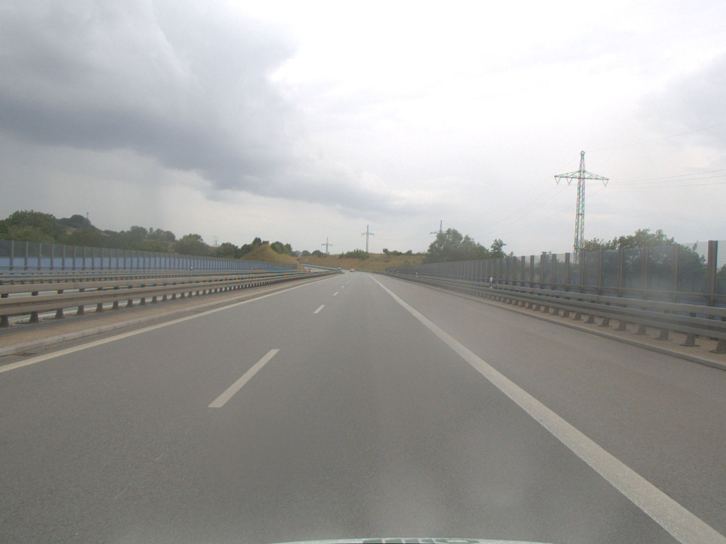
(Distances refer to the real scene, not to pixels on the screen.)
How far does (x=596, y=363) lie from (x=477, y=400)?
14.4ft

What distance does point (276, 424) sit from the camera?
7309 mm

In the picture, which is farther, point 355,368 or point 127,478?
point 355,368

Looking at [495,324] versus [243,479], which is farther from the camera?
[495,324]

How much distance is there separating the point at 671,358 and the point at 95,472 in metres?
10.8

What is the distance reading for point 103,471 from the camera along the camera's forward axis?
18.3ft

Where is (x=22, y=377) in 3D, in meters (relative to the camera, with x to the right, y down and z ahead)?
(-4.66, 1.38, 10.18)

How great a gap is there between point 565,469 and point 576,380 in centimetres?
486

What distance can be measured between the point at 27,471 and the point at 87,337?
35.4 ft

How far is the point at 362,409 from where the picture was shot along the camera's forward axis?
8.06 metres

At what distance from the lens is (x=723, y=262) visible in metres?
16.7

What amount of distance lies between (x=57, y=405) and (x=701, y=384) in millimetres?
8344

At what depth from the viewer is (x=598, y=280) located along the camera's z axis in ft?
80.9

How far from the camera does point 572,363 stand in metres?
12.4

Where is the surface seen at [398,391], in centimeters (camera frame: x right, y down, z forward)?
(45, 144, 925)

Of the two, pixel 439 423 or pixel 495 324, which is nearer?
pixel 439 423

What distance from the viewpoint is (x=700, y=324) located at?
562 inches

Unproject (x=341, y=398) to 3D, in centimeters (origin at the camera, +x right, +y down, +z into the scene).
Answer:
(-25, 142, 863)

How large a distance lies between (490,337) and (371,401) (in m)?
8.98

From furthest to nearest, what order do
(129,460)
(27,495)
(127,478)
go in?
(129,460) → (127,478) → (27,495)

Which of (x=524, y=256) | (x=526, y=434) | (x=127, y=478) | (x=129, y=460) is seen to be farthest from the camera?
(x=524, y=256)

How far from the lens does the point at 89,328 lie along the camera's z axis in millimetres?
16776

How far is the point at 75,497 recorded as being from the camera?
501 cm
